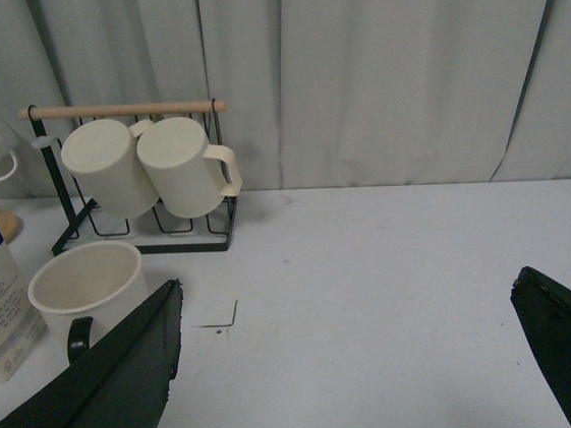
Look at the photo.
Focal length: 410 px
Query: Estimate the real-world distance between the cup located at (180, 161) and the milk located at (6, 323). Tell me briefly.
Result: 0.215 metres or so.
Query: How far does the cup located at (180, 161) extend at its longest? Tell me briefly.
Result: Estimated 0.117 metres.
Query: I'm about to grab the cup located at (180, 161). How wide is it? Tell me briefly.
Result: It measures about 0.080 metres.
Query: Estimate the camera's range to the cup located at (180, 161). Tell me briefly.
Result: Looks like 0.419 metres.
